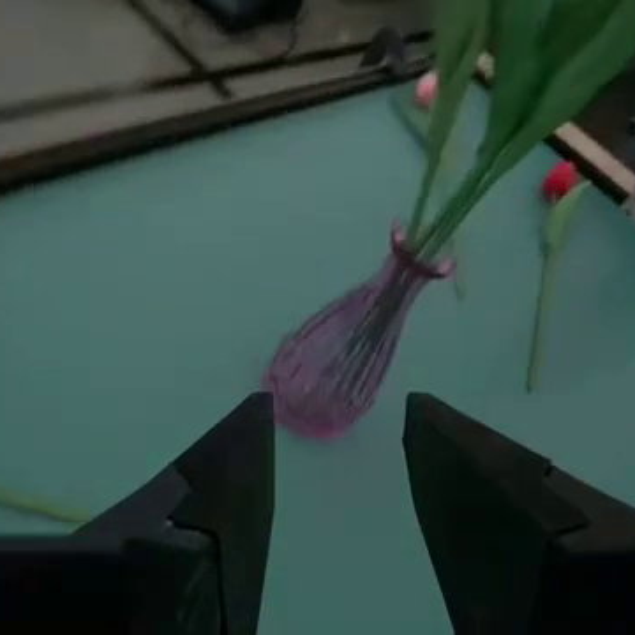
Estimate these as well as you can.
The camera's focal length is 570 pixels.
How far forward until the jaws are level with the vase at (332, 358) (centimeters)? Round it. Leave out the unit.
20

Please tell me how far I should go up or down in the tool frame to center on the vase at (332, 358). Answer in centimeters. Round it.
7 down

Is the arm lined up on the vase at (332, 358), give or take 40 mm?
no

